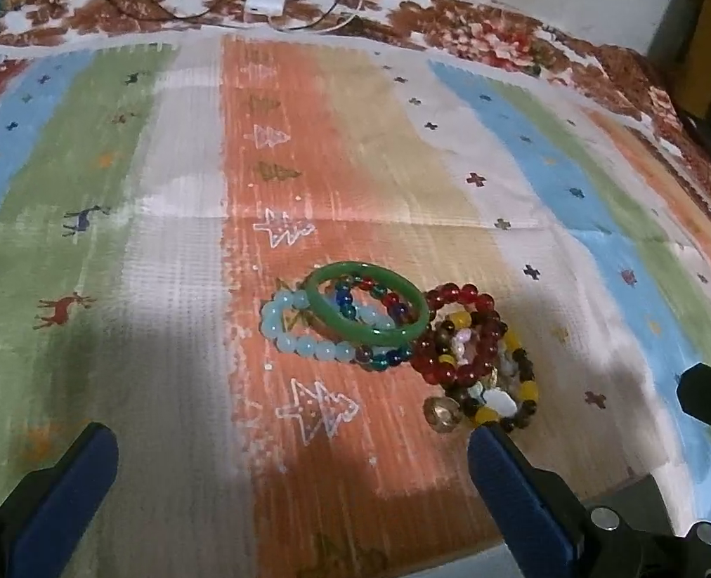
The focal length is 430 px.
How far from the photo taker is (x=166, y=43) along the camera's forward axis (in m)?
0.493

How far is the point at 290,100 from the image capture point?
433 millimetres

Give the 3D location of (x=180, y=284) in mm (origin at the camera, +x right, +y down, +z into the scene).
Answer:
(-103, -3, 241)

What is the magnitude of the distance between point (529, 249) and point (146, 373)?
0.304m

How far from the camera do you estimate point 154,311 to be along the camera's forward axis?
0.735 feet

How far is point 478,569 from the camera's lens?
11.4cm

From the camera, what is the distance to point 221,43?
1.666ft

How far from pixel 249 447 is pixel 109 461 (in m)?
0.102

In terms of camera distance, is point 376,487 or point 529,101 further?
point 529,101

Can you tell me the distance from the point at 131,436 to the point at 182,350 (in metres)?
0.055

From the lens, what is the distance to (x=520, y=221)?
1.223 feet

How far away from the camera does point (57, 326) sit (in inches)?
7.86

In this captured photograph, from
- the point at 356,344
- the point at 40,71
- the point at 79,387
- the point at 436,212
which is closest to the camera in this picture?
the point at 79,387

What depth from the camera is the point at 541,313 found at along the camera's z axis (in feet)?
0.986

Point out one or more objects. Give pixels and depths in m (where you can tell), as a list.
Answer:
- striped cloth (181, 181): 0.302 m
- bracelets (398, 336)

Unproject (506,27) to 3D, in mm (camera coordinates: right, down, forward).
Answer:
(372, -604, 828)

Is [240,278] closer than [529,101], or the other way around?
[240,278]

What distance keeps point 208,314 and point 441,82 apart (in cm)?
51.1
